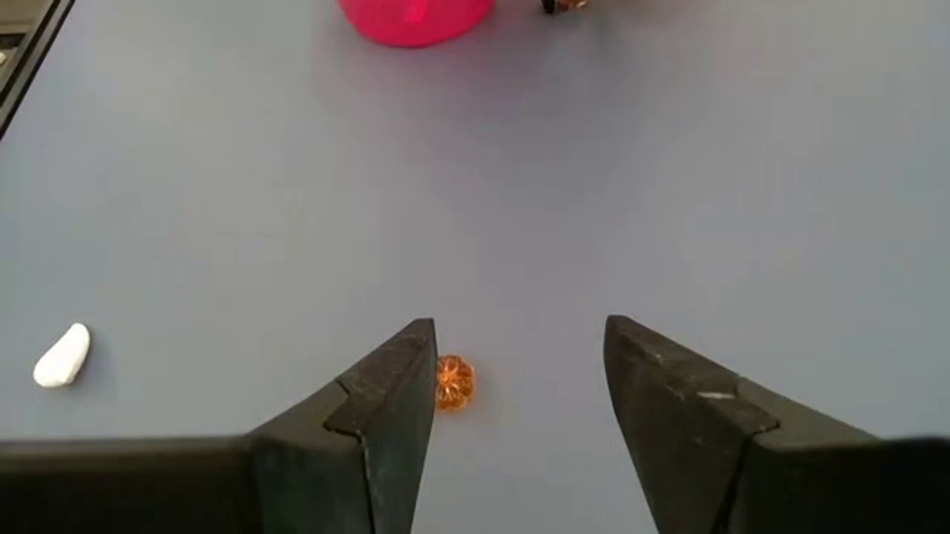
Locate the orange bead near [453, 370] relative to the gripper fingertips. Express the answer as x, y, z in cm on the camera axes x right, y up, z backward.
(-1.7, -2.5, -9.2)
